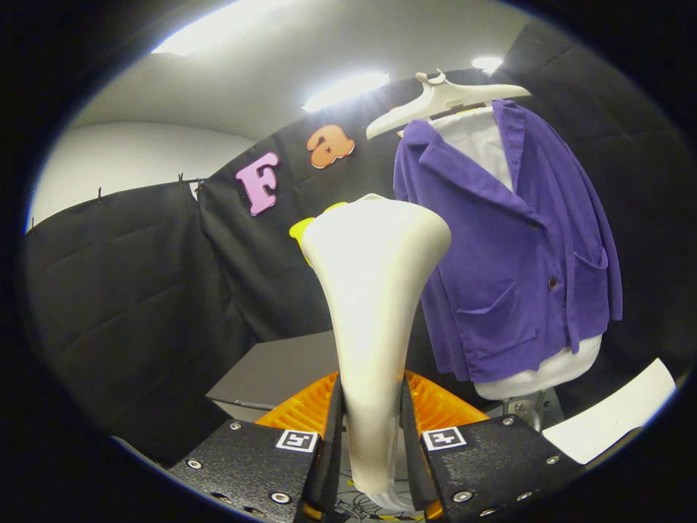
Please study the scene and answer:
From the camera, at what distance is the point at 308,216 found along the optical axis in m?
1.09

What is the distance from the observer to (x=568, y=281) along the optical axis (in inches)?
10.93

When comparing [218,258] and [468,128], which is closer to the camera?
[468,128]

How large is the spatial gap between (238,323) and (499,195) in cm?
126.4

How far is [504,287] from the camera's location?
0.36 m

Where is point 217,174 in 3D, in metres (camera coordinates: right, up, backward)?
(-0.774, 0.583, -1.155)

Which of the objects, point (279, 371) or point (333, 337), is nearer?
point (279, 371)

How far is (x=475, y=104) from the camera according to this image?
0.31 metres

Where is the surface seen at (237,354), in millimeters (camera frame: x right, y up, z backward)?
(-580, -536, -1042)

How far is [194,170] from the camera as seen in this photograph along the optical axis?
1.49 meters

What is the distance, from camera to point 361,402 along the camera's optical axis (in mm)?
103

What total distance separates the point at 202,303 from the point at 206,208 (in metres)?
0.61

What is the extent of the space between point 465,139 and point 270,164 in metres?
1.01

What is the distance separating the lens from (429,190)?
1.243 feet

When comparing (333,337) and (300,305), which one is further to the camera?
(300,305)

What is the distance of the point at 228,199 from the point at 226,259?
0.38m

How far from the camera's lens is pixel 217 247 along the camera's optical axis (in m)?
1.17
